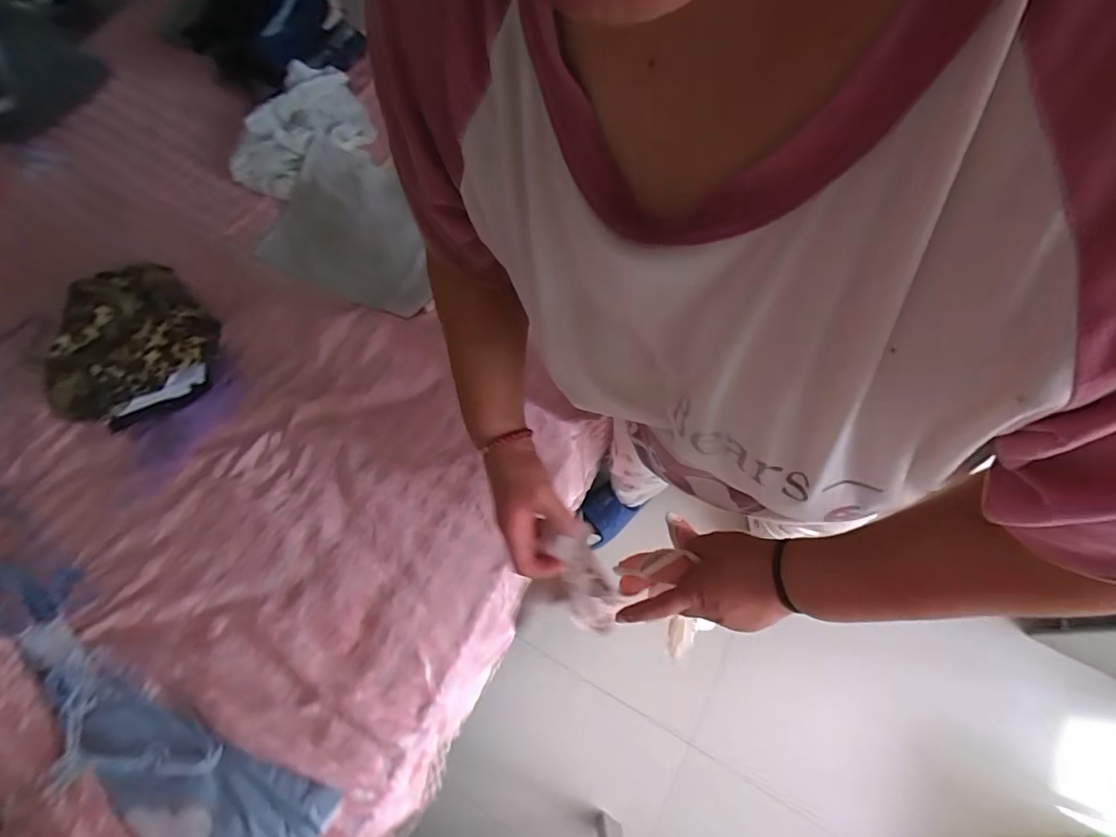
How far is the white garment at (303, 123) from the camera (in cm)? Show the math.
Edges: (229, 169), (351, 90)
True span ~ 33.0 cm
Span in the image = sqrt((351 - 229)**2 + (169 - 90)**2) = 145 px
Focal length ~ 500 px
Depth = focal length * true span / span in the image = 500 * 33.0 / 145 = 113.8 cm
